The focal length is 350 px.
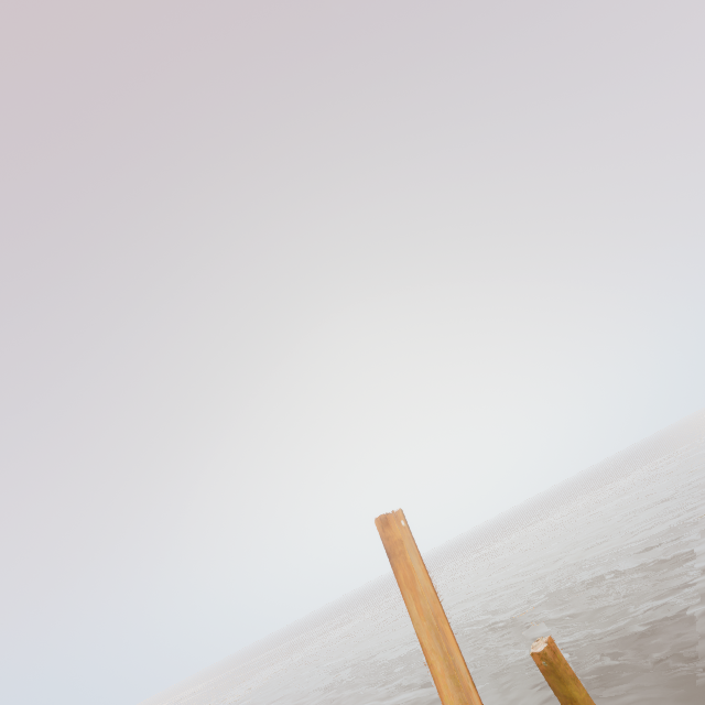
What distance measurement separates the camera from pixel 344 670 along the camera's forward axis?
3278cm

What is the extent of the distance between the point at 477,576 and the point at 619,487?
38.3m

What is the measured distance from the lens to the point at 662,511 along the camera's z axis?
97.4ft

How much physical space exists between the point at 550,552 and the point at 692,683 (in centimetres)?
3348

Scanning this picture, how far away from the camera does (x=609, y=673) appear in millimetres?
11500

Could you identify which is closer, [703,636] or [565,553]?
[703,636]

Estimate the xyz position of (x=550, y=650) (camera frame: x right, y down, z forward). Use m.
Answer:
(3.57, 5.39, 6.37)

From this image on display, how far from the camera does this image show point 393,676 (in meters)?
23.0

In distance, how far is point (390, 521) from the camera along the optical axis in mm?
4578

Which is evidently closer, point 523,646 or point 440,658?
point 440,658

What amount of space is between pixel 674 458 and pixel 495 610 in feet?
208

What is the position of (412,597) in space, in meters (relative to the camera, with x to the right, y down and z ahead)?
(0.71, 2.91, 4.18)

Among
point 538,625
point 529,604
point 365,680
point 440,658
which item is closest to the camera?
point 440,658

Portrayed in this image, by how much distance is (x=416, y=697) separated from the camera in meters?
17.7

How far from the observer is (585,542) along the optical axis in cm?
3344

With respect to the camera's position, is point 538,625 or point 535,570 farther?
point 535,570

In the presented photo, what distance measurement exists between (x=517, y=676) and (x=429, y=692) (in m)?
5.60

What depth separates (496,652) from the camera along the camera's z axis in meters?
18.2

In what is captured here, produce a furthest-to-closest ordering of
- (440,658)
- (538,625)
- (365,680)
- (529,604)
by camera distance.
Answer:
(365,680) > (529,604) > (538,625) > (440,658)

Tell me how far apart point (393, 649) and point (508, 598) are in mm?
11309

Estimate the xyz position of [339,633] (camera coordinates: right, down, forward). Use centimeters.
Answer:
(-237, 5265, 6594)

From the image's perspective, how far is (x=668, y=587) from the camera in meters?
15.4

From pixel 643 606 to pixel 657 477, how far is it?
167ft
